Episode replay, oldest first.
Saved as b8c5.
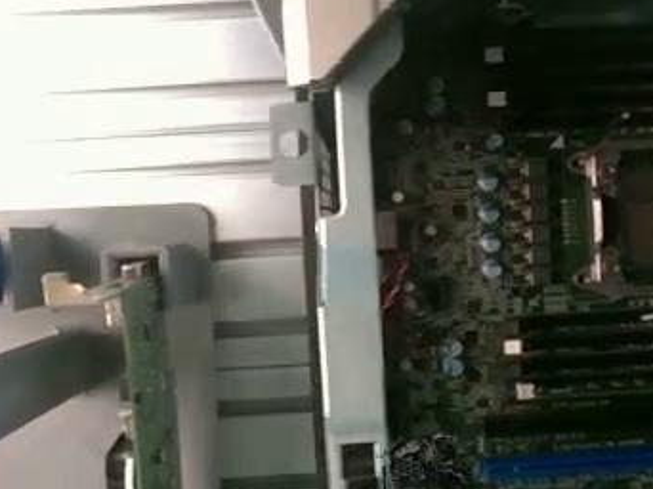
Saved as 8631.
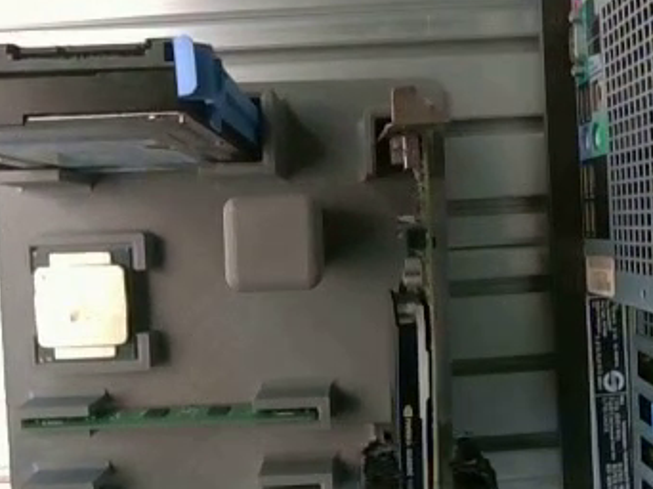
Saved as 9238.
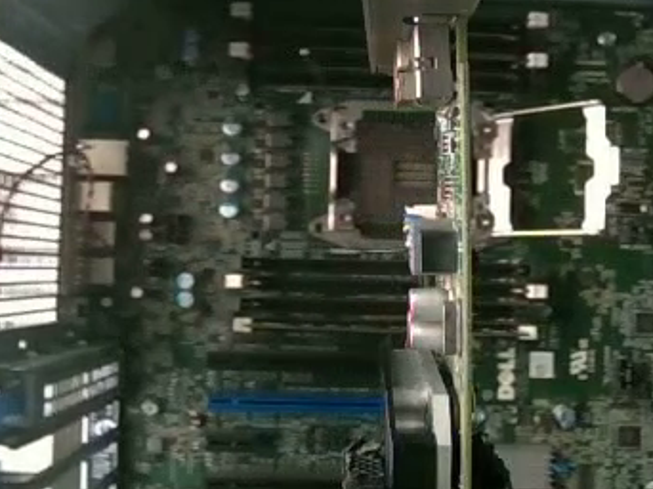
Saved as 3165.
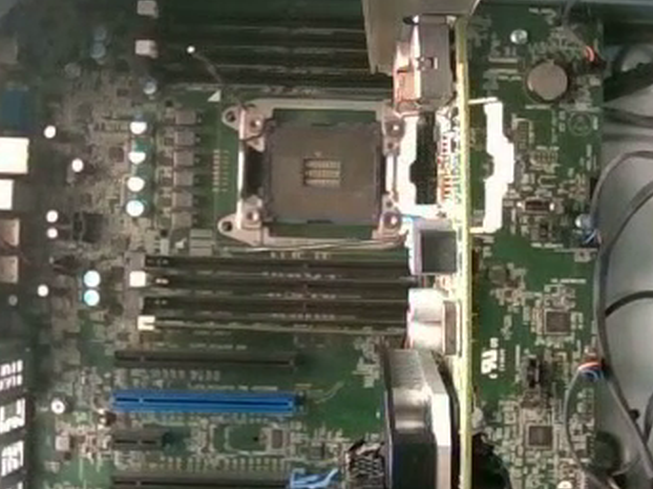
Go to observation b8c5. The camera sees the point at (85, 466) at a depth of 0.384m.
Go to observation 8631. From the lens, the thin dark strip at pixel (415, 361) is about 0.292m away.
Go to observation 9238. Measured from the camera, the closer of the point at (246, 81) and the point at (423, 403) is the point at (423, 403).
